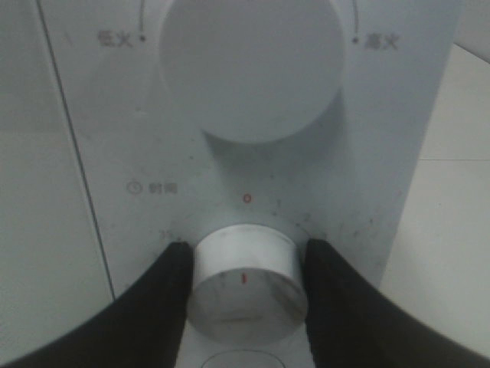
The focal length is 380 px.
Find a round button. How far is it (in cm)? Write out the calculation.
Pixel: (253, 67)
Edge pixels: (161, 71), (341, 71)
Span in pixels = 341 − 161 = 180 px
Physical span ≈ 3.5 cm
Distance from the camera = focal length × physical span / span in pixels = 380 × 3.5 / 180 = 7.4 cm
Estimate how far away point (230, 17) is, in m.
0.07
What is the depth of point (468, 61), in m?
0.70
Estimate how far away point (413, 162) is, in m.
0.11
